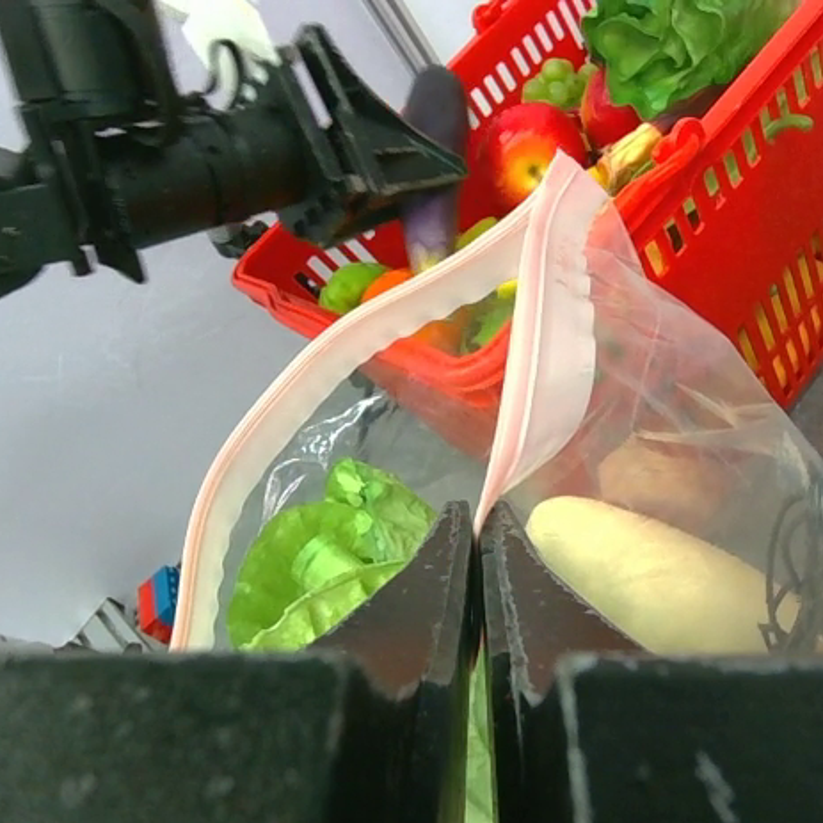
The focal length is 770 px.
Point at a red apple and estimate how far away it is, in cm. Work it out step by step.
Location: (534, 132)
Edge pixels: (483, 175), (573, 117)
Size in the image = sqrt((573 - 483)^2 + (175 - 117)^2) = 107 px
True size ≈ 7.6 cm
Depth = focal length * true size / size in the image = 770 * 7.6 / 107 = 54.7 cm
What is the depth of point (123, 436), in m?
0.825
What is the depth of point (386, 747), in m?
0.046
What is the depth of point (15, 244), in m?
0.350
